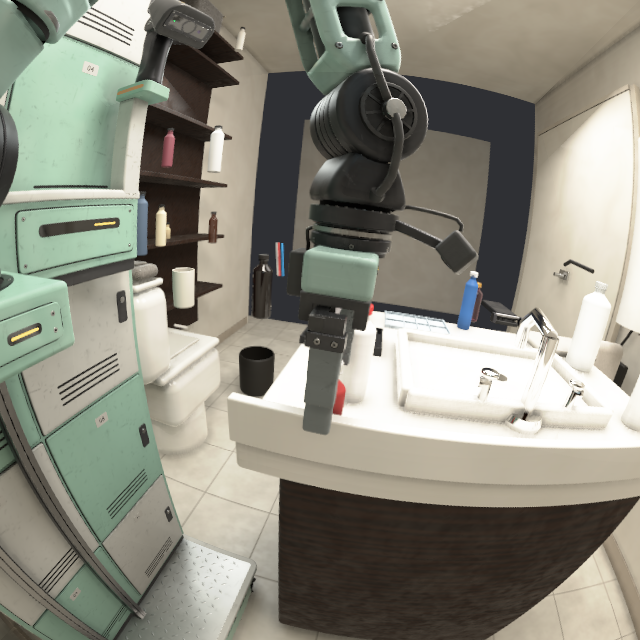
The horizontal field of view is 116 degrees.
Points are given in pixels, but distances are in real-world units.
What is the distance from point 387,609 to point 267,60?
3.485m

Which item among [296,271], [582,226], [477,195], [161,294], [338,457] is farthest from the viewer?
[477,195]

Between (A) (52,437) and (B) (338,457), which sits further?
(A) (52,437)

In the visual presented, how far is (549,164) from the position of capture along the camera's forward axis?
181.1 cm

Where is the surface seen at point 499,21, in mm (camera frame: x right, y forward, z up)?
(1095, 1073, 1821)

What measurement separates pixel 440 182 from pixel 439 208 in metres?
0.374

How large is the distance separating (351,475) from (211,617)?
74.5cm

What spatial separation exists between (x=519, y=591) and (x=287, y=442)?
0.704m

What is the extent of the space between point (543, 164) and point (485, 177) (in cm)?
199.2

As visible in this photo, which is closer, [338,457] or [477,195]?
[338,457]

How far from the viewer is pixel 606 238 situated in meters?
1.192

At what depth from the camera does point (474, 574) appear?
41.9 centimetres

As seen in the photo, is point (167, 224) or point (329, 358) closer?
point (329, 358)

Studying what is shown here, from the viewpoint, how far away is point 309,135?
4.032 m

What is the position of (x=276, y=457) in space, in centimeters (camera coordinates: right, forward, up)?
(-5.0, 33.6, -15.8)

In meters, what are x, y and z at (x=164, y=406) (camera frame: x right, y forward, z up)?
(-0.656, 1.189, -0.365)

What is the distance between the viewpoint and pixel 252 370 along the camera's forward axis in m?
1.884

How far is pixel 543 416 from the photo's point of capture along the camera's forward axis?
37.7 centimetres

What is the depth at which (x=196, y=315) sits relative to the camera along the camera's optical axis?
6.968ft

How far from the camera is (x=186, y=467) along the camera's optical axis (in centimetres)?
128.3

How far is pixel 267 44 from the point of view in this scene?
184.5 centimetres

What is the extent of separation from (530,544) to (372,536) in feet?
0.986

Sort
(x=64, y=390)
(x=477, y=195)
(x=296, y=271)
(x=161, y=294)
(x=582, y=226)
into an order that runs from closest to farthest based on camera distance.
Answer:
(x=296, y=271), (x=64, y=390), (x=161, y=294), (x=582, y=226), (x=477, y=195)
